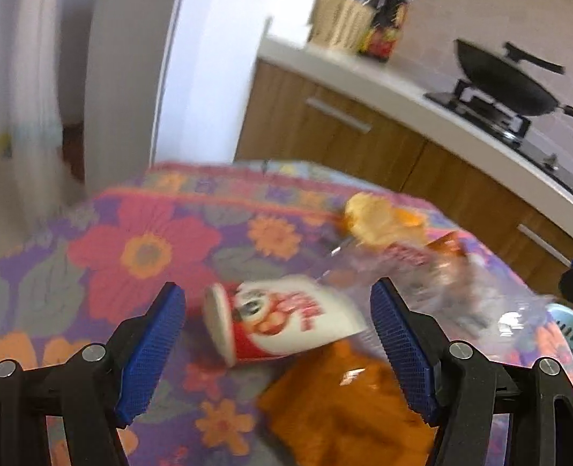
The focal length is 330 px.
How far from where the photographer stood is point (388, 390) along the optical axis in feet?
0.523

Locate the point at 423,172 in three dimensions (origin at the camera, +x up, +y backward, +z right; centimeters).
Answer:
(10.6, -55.9, 25.1)

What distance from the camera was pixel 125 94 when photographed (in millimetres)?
547

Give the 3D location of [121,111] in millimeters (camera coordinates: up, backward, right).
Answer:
(239, -575, -335)

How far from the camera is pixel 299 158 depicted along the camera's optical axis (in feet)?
2.287

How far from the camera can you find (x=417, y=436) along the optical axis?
139mm

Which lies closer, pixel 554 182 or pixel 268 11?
pixel 554 182

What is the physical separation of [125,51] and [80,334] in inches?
21.56

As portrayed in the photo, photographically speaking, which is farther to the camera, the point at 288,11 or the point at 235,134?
the point at 235,134

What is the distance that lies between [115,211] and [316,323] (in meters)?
0.206

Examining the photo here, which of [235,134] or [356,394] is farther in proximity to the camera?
[235,134]

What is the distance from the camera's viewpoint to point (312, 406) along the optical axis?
0.162m

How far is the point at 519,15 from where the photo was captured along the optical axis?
26.49 inches

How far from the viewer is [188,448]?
0.152 m

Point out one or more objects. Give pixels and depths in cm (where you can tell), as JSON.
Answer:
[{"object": "clear plastic bag", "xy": [456, 293]}, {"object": "floral tablecloth", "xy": [151, 245], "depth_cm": 25.6}, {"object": "orange wrapper", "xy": [344, 427], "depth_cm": 15.0}]

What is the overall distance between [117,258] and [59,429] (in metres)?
0.141

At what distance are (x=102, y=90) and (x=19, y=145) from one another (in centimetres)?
26.0

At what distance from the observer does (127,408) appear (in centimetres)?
6.4
